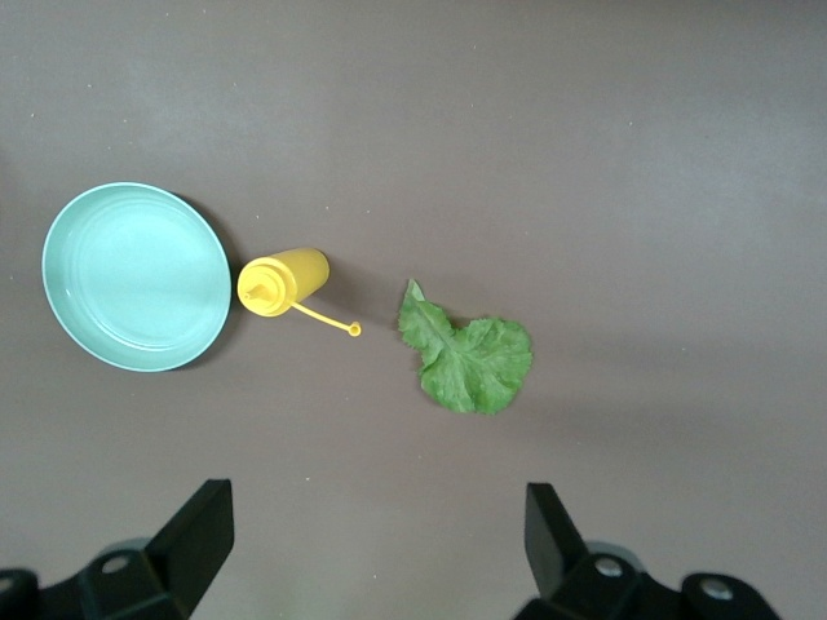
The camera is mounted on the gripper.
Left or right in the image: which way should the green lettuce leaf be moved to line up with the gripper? left
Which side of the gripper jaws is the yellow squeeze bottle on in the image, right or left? left
